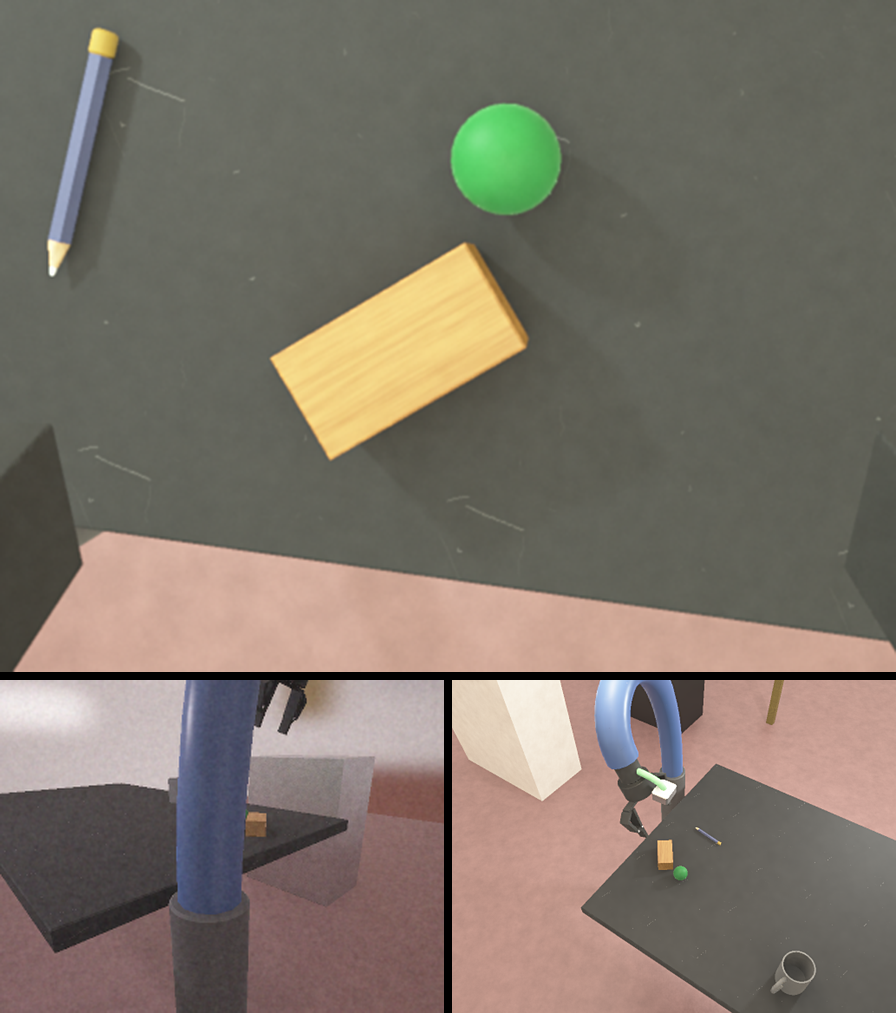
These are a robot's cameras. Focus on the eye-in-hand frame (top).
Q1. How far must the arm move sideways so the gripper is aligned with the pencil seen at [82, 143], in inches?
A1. Left: 6 in

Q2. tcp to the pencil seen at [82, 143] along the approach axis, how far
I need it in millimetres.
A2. 233 mm

